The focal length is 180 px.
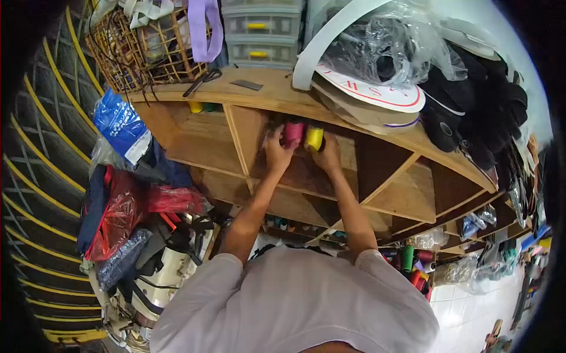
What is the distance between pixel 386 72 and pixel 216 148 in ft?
1.81

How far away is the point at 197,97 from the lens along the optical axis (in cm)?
27.1

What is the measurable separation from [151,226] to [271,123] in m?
0.58

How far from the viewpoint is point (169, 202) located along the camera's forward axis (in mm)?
614

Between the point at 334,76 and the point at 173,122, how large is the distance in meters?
0.59

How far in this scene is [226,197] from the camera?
0.84m

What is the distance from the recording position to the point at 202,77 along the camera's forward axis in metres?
0.26

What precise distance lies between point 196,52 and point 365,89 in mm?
250

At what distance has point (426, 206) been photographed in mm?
479

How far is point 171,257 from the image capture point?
55.8 centimetres

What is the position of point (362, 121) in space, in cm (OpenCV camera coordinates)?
(9.8, -7.7, 19.3)

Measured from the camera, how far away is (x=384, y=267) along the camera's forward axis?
276mm

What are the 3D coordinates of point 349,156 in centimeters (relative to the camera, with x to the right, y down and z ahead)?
(21.7, -9.0, 54.3)

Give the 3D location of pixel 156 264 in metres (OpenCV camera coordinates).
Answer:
(-0.467, 0.298, 0.514)

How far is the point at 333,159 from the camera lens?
451 millimetres

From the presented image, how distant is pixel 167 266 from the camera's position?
0.54 meters
